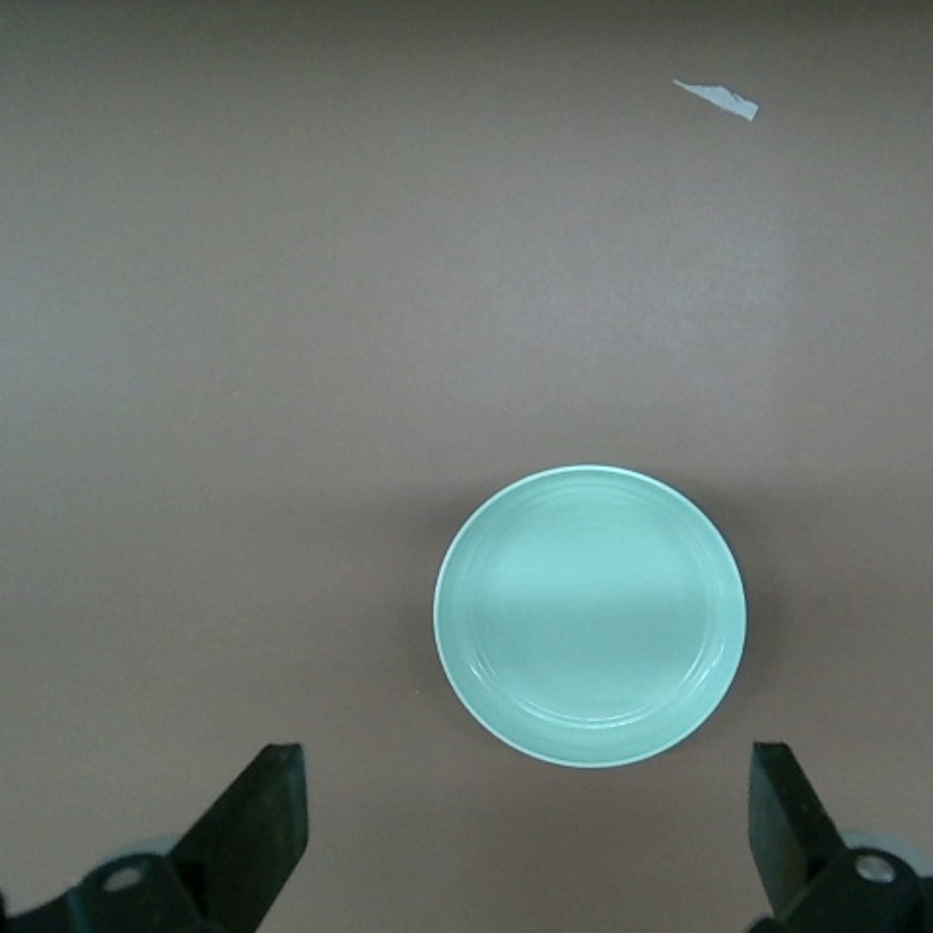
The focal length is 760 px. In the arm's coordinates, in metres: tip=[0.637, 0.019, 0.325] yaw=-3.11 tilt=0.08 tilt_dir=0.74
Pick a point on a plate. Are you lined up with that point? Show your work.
Plate: pixel (591, 593)
Spot straight below the gripper: (592, 500)
Gap right in the image ≈ -0.002 m
Gap up in the image ≈ -0.063 m
Image right, in the arm's axes = (cos(yaw), sin(yaw)) = (cos(-3.11), sin(-3.11)) = (-1.000, -0.032)
Image up, in the arm's axes = (-sin(yaw), cos(yaw)) = (0.032, -1.000)
Move = gap right * image right + gap up * image up = -0.002 * (-1.000, -0.032) + (-0.063) * (0.032, -1.000) = (0.000, 0.063) m
Goal = tip + move = (0.637, 0.019) + (0.000, 0.063) = (0.637, 0.082) m
Length of the move = sqrt(0.000^2 + 0.063^2) = 0.063 m
Lined up (within 0.02 m)? 0.063 >= 0.02, so no
